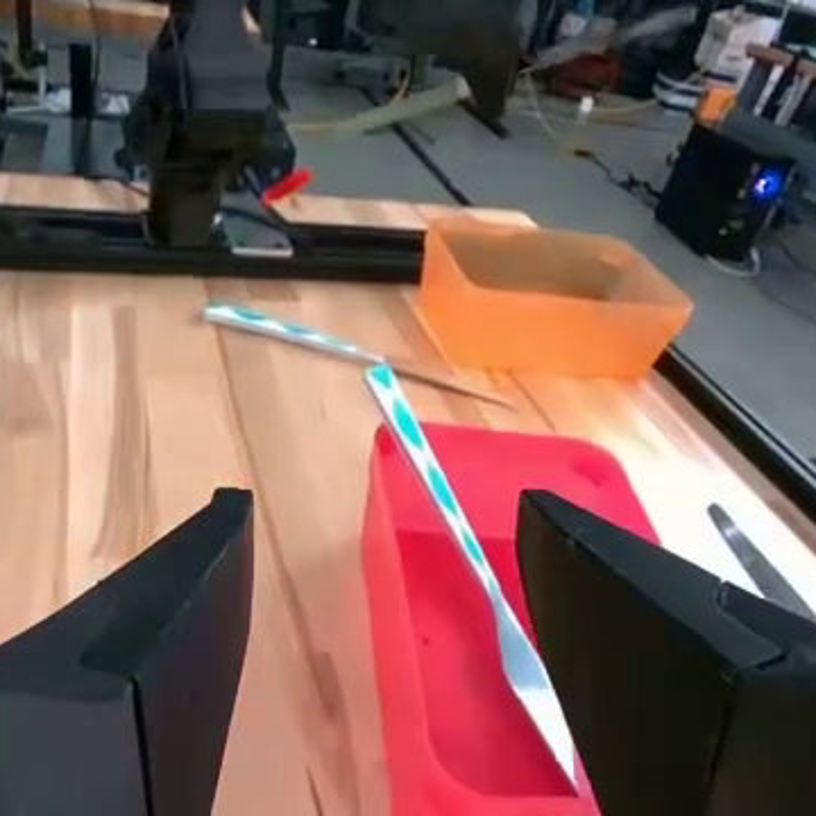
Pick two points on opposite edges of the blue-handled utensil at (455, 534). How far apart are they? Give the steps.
Physical span ≈ 19.3 cm
Opposite edges: (372, 367), (575, 772)
Apparent span = √((575 − 372)² + (772 − 367)²) = 453 px
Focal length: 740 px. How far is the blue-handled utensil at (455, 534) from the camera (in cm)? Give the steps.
Distance = focal length × physical span ÷ apparent span = 740 × 19.3 ÷ 453 = 31.5 cm
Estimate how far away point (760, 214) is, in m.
3.17
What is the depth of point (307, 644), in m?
0.33
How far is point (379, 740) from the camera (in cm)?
29.6
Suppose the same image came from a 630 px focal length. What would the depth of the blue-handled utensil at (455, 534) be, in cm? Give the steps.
Distance = focal length × physical span ÷ apparent span = 630 × 19.3 ÷ 453 = 26.8 cm
